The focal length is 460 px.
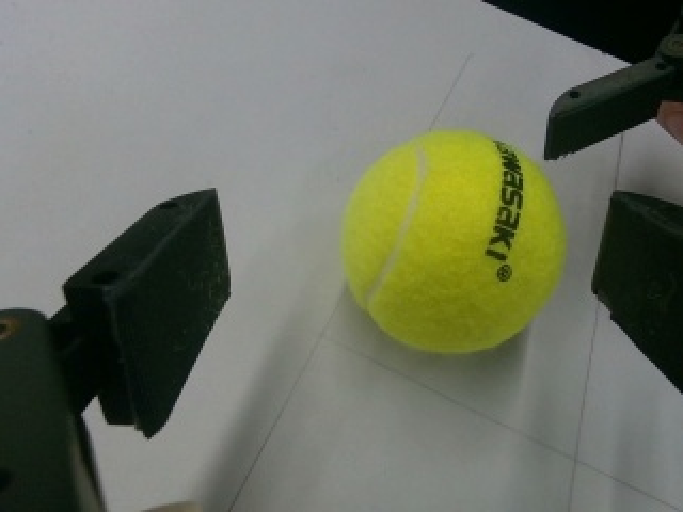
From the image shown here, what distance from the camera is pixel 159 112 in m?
0.195

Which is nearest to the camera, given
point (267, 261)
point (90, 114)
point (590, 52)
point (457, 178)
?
point (457, 178)

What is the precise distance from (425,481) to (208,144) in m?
0.147

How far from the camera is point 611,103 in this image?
5.63 inches

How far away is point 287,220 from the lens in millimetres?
177

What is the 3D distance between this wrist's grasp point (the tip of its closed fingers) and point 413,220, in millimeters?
9

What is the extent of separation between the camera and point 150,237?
0.268ft

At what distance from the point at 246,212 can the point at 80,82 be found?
3.60 inches

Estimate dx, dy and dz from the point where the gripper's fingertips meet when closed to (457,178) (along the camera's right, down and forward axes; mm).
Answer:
(15, -15, 7)

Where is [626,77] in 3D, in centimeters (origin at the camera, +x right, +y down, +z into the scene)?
(9.2, -5.7, 14.1)

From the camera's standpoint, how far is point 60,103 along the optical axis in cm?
18.9

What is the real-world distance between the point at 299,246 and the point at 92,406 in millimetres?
80

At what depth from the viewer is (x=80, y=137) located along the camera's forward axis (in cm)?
18.2

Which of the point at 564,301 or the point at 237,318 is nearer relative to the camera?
the point at 237,318

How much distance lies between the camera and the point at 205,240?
9.4cm

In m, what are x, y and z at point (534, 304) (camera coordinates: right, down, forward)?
(0.052, 0.013, 0.120)

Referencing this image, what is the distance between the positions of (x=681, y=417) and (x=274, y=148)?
0.188 m

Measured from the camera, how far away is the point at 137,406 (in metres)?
0.076

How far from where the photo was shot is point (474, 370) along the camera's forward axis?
0.156 metres

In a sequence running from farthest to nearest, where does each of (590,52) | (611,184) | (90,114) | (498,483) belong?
(590,52) → (611,184) → (90,114) → (498,483)

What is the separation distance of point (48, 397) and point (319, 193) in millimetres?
139

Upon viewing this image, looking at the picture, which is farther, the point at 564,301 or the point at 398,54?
the point at 398,54

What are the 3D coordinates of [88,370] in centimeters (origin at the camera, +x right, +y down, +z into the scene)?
(-3.7, 1.7, 7.2)

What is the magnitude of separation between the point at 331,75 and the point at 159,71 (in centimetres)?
7.7

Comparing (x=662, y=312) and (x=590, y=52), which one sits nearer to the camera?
(x=662, y=312)

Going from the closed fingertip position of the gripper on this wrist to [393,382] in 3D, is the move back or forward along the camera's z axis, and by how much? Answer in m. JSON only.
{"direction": "forward", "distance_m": 0.043}

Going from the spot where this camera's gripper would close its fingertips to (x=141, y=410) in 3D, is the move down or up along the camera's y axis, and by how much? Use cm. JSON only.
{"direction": "down", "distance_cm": 2.9}
